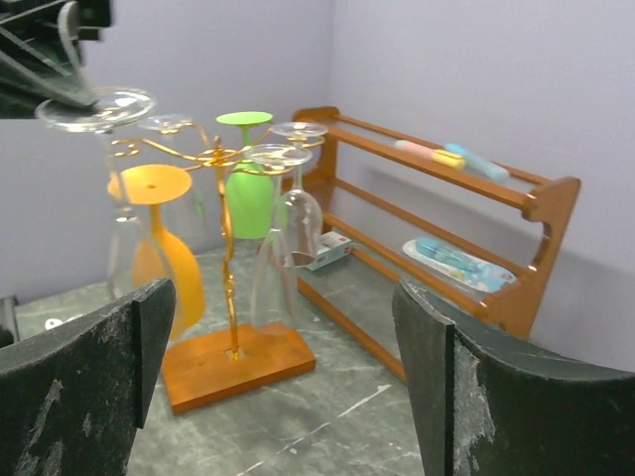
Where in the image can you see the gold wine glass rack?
(213, 157)

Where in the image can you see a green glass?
(250, 193)

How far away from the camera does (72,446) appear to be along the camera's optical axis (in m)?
0.082

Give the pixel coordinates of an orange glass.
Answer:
(160,238)

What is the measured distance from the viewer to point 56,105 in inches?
10.38

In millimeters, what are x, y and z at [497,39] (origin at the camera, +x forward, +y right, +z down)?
(671, 278, -308)

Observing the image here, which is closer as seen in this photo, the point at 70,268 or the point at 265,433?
the point at 265,433

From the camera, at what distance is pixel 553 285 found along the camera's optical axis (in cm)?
69.1

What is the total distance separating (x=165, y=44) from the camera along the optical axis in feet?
2.458

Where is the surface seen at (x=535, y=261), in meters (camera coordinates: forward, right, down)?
(0.566, 0.281, 0.030)

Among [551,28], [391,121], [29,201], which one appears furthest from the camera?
[391,121]

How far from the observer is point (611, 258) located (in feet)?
2.018

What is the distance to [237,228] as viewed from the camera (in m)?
0.620

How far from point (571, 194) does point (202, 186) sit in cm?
66.0

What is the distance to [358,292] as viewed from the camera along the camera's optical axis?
0.825m

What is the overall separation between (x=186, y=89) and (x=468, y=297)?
0.619 meters

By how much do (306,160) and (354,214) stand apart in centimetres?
36.7

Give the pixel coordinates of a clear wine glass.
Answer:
[94,104]

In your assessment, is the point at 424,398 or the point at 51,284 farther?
the point at 51,284

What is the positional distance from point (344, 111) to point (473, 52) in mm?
336

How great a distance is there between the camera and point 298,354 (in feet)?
2.111
